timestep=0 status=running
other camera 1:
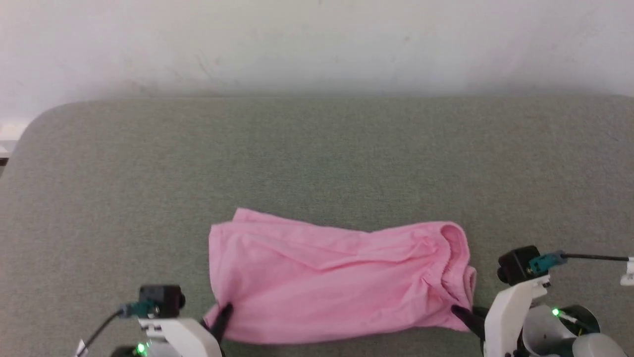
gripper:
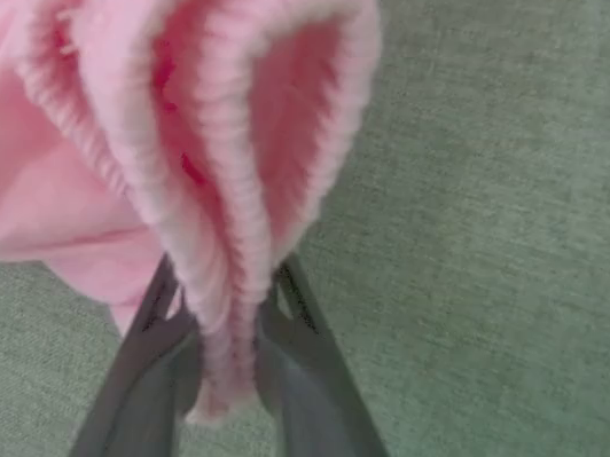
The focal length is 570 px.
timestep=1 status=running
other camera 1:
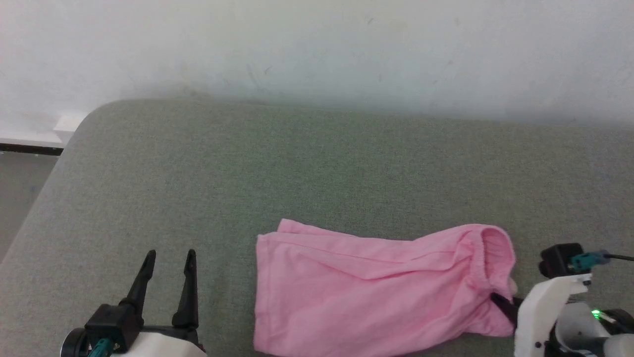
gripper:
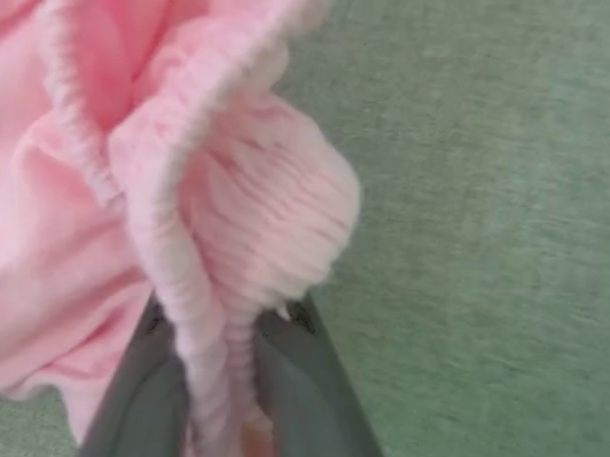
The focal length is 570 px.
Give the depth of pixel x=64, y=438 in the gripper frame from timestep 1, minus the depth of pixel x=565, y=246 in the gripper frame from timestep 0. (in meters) 0.024 m
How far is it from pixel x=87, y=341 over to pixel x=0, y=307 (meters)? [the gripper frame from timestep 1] 0.021 m
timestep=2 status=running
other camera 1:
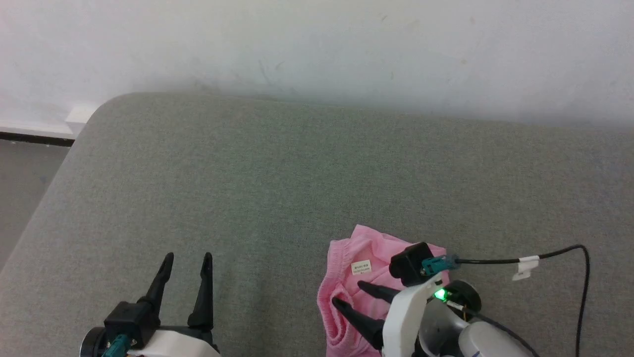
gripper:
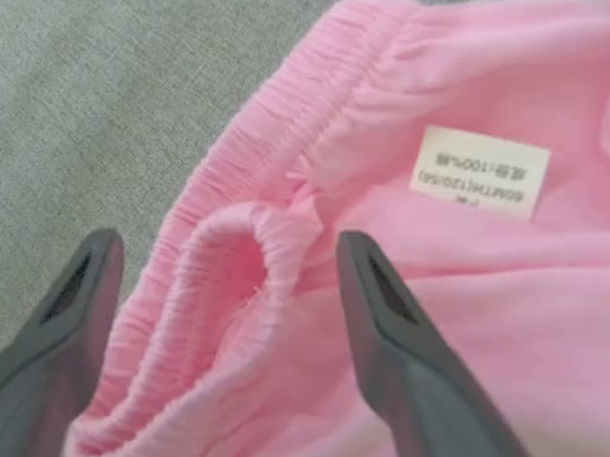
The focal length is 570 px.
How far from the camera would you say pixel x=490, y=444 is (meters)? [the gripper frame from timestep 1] 0.131 m
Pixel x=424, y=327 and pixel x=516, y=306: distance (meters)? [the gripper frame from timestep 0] 0.018 m
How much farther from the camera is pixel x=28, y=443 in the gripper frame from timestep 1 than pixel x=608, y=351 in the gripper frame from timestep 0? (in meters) 0.026 m
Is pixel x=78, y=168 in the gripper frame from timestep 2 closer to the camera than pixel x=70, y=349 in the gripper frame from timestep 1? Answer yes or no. No
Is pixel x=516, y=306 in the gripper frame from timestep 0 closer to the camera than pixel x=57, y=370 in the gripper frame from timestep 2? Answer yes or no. No
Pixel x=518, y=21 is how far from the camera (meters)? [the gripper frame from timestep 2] 0.130 m
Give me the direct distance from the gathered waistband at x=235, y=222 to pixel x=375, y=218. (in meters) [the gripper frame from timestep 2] 0.032 m
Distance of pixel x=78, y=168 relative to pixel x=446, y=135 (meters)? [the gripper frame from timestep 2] 0.132 m
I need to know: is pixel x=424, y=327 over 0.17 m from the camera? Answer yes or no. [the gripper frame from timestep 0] No
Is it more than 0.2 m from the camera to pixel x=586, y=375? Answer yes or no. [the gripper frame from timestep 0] No
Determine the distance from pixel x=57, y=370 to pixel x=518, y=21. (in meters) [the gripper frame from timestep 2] 0.119 m
